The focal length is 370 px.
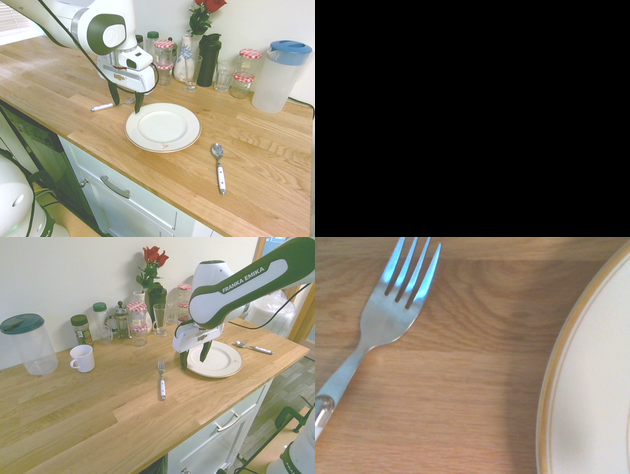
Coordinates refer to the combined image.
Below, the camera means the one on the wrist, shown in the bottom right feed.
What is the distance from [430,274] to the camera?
206mm

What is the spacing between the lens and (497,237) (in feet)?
0.69

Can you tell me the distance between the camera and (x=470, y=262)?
209 millimetres

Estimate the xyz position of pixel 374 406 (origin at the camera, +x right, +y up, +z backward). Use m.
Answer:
(-0.054, -0.028, -0.207)

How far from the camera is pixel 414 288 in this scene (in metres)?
0.21

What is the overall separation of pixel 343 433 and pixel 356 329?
0.06m

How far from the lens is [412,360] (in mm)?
207

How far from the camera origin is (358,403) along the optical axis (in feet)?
0.68

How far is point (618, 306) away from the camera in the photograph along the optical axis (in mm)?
184

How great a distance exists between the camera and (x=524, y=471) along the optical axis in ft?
0.66

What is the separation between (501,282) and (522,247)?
0.89 inches

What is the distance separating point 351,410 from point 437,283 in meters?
0.08

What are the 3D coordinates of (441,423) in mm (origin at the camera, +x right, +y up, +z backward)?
(-17, -37, -205)

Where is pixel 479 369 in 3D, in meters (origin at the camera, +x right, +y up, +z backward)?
(0.004, -0.007, -0.206)

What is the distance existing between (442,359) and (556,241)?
0.296ft

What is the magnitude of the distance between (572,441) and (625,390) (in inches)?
1.42

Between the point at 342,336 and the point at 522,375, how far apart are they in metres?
0.10

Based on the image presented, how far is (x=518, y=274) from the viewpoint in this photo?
20.8 centimetres
